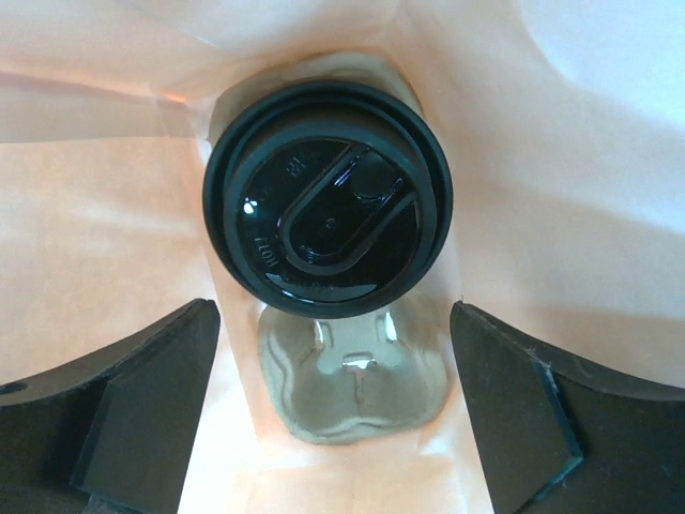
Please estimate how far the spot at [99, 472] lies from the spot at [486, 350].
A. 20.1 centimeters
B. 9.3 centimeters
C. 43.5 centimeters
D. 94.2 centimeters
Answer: B
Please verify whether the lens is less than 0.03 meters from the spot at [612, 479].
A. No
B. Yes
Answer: A
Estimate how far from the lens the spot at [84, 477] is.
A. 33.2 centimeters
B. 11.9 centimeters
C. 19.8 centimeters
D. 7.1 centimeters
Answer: D
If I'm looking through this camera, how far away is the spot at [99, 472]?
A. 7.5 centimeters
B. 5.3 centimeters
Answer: A
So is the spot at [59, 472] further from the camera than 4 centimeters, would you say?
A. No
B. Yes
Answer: B
